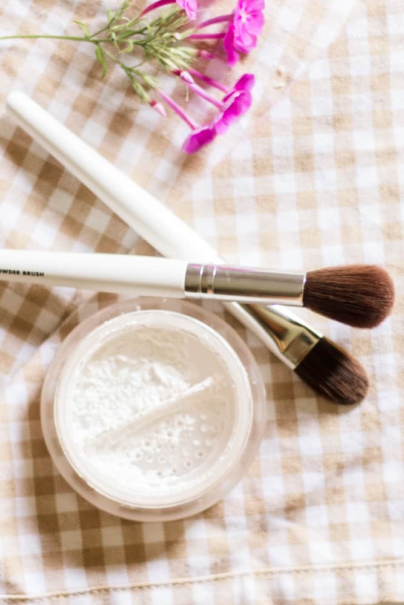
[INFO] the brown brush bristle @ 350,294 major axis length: 3 cm
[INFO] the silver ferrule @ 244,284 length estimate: 4 cm
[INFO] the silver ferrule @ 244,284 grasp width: 1 cm
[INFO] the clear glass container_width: 7 cm
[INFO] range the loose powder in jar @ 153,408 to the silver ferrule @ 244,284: 5 cm
